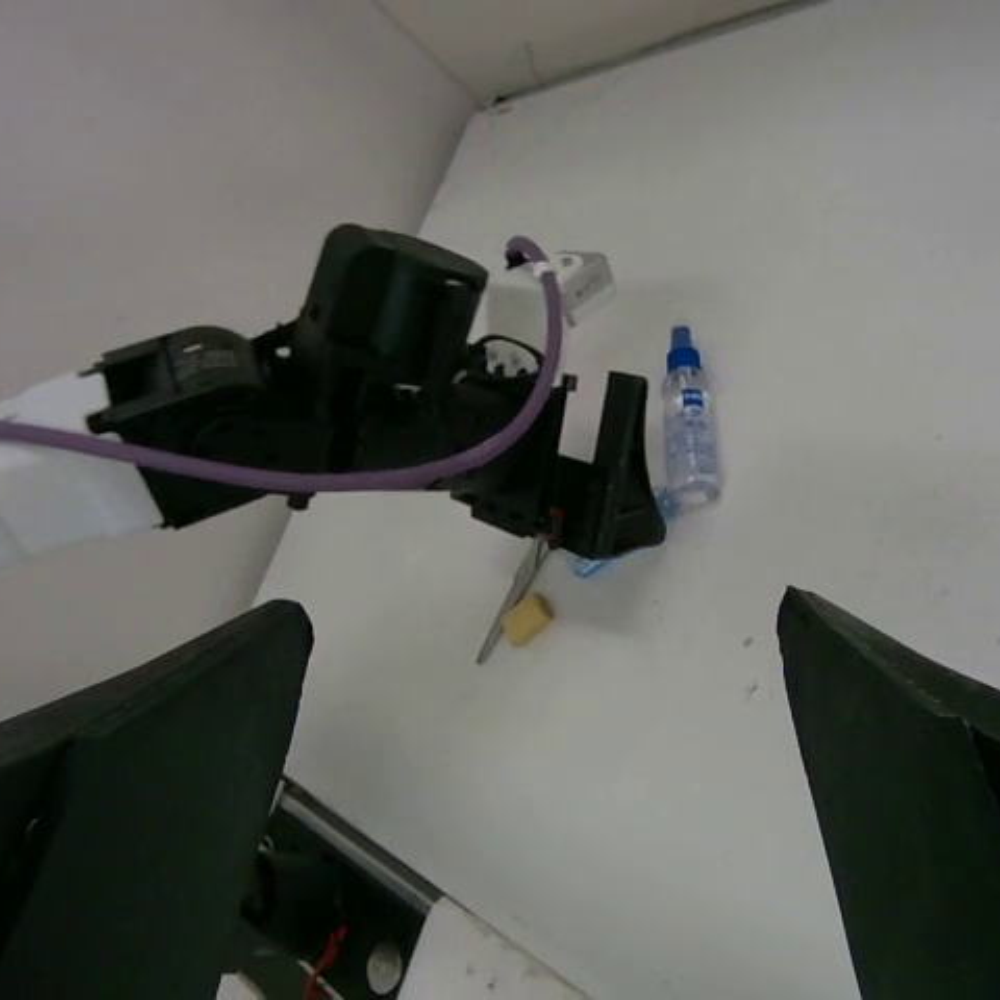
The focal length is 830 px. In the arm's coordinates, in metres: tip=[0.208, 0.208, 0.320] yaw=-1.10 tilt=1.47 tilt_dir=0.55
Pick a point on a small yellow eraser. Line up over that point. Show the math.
Small yellow eraser: pixel (528, 619)
Spot straight below the gripper: (988, 842)
Gap right in the image ≈ -0.245 m
Gap up in the image ≈ 0.166 m
Image right, in the arm's axes = (cos(yaw), sin(yaw)) = (cos(-1.10), sin(-1.10)) = (0.454, -0.891)
Image up, in the arm's axes = (-sin(yaw), cos(yaw)) = (0.891, 0.454)
Move = gap right × image right + gap up × image up = -0.245 × (0.454, -0.891) + 0.166 × (0.891, 0.454) = (0.037, 0.294) m
Goal = tip + move = (0.208, 0.208) + (0.037, 0.294) = (0.245, 0.502) m
Length of the move = √(0.037² + 0.294²) = 0.296 m
Lined up to begin with (within 0.02 m)? 0.296 ≥ 0.02, so no
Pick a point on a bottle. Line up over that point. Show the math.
Bottle: pixel (688, 417)
Spot straight below the gripper: (988, 842)
Gap right in the image ≈ -0.100 m
Gap up in the image ≈ 0.253 m
Image right, in the arm's axes = (cos(yaw), sin(yaw)) = (cos(-1.10), sin(-1.10)) = (0.454, -0.891)
Image up, in the arm's axes = (-sin(yaw), cos(yaw)) = (0.891, 0.454)
Move = gap right × image right + gap up × image up = -0.100 × (0.454, -0.891) + 0.253 × (0.891, 0.454) = (0.180, 0.204) m
Goal = tip + move = (0.208, 0.208) + (0.180, 0.204) = (0.388, 0.412) m
Length of the move = √(0.180² + 0.204²) = 0.272 m
Lined up to begin with (within 0.02 m)? 0.272 ≥ 0.02, so no
